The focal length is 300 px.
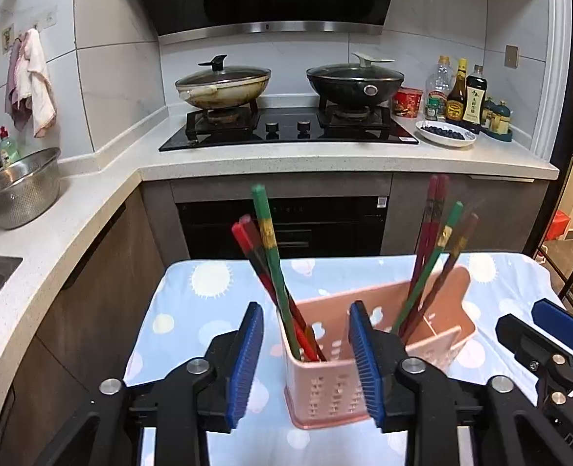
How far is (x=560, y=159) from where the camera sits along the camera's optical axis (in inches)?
27.79

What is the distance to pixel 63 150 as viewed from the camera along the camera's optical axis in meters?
0.68

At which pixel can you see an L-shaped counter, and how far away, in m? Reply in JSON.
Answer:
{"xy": [344, 157], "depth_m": 0.713}

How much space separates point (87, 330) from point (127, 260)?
23.0 cm

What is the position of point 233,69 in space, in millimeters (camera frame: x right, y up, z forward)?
(-180, 534, 875)

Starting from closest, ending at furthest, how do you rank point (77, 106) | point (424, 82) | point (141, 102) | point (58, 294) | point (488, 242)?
point (58, 294) < point (77, 106) < point (488, 242) < point (141, 102) < point (424, 82)

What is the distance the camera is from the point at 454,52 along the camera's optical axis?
1006 mm

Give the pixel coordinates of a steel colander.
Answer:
(21, 189)

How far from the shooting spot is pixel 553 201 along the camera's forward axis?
78.9 cm

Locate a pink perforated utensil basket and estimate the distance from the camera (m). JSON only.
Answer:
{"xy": [334, 395], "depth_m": 0.224}

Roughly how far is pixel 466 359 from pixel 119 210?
0.74m

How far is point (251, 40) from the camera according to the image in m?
1.03

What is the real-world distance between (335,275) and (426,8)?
4.013 feet

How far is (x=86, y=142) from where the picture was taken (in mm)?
678

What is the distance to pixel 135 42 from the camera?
82.4cm

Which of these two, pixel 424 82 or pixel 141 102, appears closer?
pixel 141 102

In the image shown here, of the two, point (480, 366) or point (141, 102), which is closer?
point (480, 366)

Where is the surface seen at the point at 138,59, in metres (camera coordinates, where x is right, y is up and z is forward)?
(-0.550, 0.624, 0.867)

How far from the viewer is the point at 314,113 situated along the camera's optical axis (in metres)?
1.05

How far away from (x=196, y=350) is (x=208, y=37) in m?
1.16
